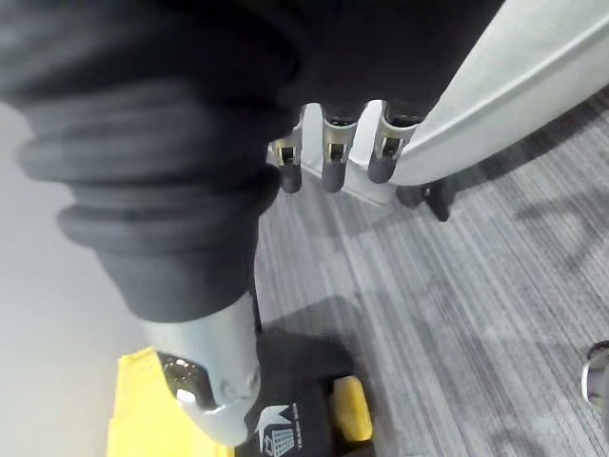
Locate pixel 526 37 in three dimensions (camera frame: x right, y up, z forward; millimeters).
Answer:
(222, 193, 271)

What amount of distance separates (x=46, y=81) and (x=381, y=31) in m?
0.06

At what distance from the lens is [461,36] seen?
2.68 inches

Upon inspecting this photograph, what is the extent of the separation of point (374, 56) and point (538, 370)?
610 mm

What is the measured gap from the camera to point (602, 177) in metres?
0.47

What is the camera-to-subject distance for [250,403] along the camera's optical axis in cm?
7.4

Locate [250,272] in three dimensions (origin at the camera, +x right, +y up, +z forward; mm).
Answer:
(-10, -8, 66)

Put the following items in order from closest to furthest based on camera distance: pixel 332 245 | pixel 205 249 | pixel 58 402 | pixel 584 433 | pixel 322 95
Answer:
1. pixel 205 249
2. pixel 322 95
3. pixel 584 433
4. pixel 58 402
5. pixel 332 245

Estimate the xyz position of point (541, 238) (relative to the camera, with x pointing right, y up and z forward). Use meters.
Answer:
(0.437, 0.000, 0.506)

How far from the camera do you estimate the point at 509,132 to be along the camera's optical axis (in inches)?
13.91

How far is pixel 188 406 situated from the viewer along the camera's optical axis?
0.219 ft

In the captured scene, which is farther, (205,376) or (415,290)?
(415,290)

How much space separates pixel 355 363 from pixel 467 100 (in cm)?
59.9

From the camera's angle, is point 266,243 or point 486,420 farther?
point 266,243

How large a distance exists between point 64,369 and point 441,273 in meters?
0.79

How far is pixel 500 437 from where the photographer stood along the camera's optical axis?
1.565 ft

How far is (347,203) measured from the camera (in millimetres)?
845

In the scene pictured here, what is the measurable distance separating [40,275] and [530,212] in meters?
1.00

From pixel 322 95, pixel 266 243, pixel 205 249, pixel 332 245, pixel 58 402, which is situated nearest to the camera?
pixel 205 249

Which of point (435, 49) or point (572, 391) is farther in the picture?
point (572, 391)

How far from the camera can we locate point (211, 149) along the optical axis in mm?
46

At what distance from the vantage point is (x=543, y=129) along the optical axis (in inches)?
21.36
